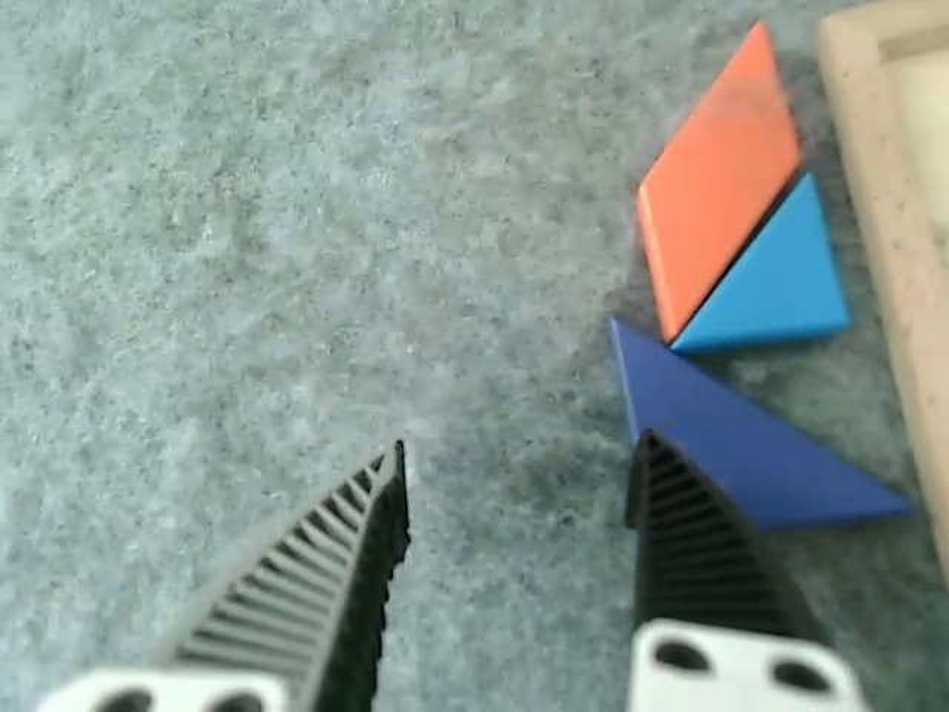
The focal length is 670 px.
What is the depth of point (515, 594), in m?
0.14
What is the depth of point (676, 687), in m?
0.07
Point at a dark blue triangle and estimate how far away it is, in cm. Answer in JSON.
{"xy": [751, 447], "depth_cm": 13.0}
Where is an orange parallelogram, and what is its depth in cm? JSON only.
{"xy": [721, 180], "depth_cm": 14.5}
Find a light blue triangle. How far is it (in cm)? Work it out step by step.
Pixel: (773, 275)
Endpoints: (737, 258), (834, 332)
Size in pixels = √((834 − 737)² + (332 − 258)²) = 122 px
Real size ≈ 2.4 cm
Depth = focal length × real size / size in pixels = 670 × 2.4 / 122 = 13.2 cm
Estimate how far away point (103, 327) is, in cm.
18.7
